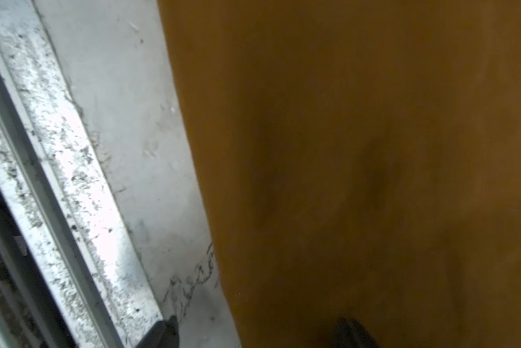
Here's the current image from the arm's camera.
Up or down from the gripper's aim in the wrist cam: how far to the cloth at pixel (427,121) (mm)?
57 mm up.
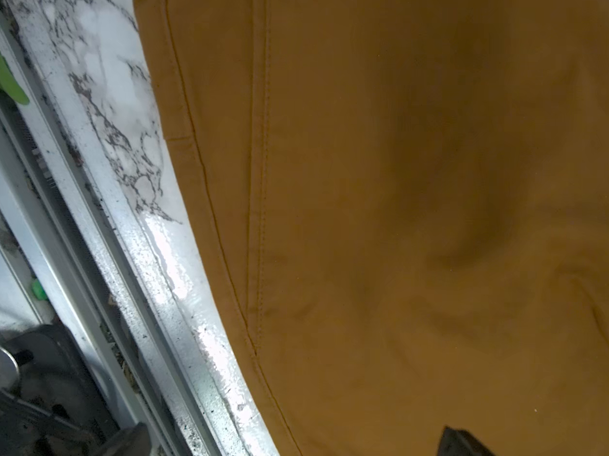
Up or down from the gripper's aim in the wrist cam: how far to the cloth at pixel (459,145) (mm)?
62 mm up.
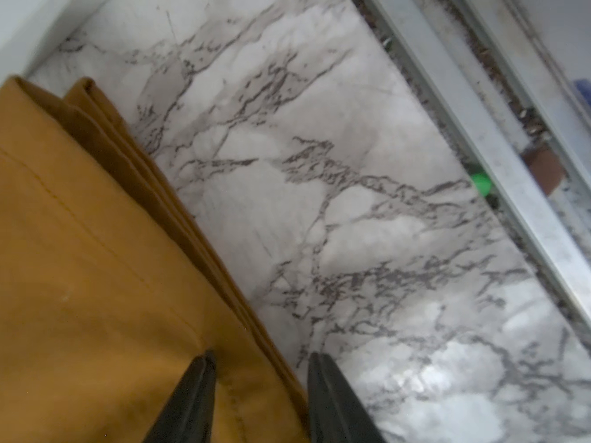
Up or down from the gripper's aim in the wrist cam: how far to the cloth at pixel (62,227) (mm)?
36 mm up.
